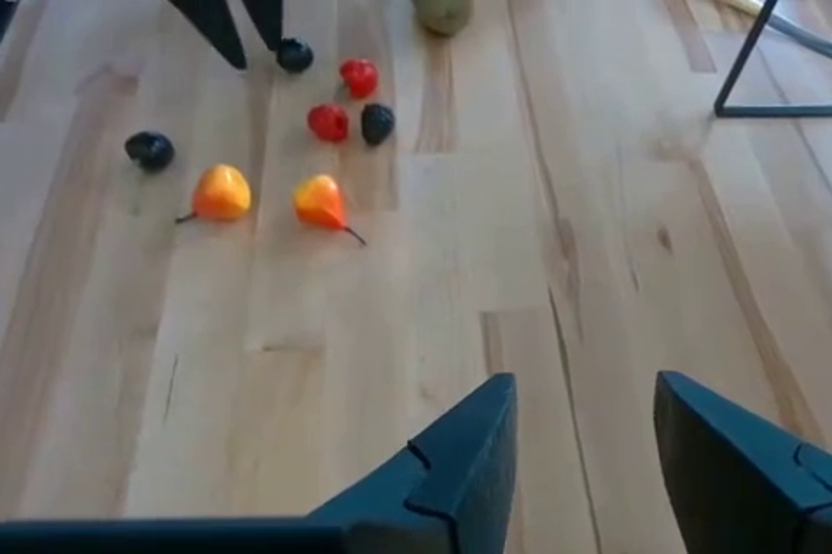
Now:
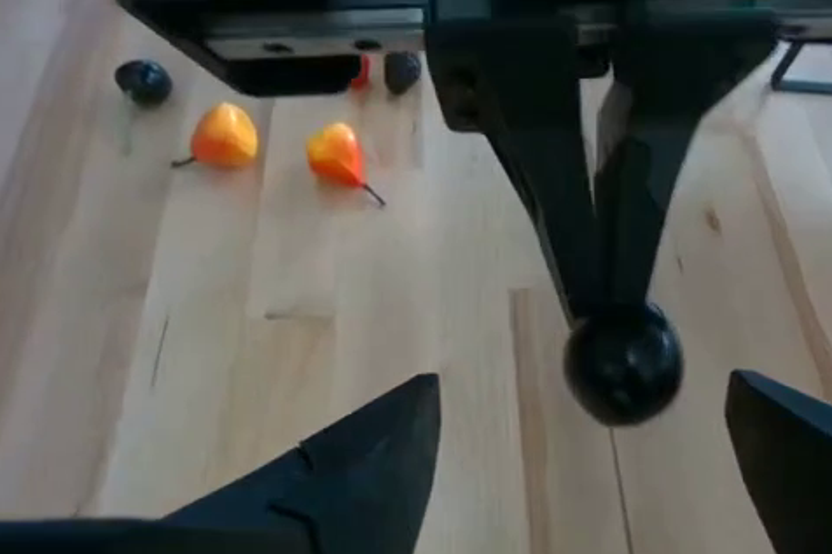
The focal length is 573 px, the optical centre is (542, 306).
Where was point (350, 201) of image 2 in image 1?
[334, 244]
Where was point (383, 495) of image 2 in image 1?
on the gripper
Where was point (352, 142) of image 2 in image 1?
[334, 191]
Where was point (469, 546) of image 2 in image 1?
hidden
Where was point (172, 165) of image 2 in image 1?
[175, 221]
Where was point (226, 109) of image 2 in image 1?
[222, 169]
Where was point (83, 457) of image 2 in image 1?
[105, 482]
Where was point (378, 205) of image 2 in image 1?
[359, 245]
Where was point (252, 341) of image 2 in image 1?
[251, 372]
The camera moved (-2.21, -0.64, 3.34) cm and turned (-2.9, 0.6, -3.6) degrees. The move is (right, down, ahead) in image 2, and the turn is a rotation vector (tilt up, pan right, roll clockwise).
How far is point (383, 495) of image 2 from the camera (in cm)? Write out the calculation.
In image 1: it moves with the camera, so can't triangulate
Depth by eye ≈ 7.3 cm
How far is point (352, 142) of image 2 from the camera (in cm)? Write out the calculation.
In image 1: (334, 191)
Lens distortion: small
Without the rotation = (334, 191) rotated by (2.9, -0.6, 3.6) degrees = (333, 147)
Disparity in x = 333 − 352 = -19 px
Pixels from centre = 333 − 542 = -209 px
Depth = (focal length × move right − pixels from centre × move ahead) ÷ disparity = (573 × (-2.21) − (-209) × 3.34) ÷ (-19) = (-1266.33 − (-698.06)) ÷ (-19) = -568.27 ÷ (-19) = 29.9 cm
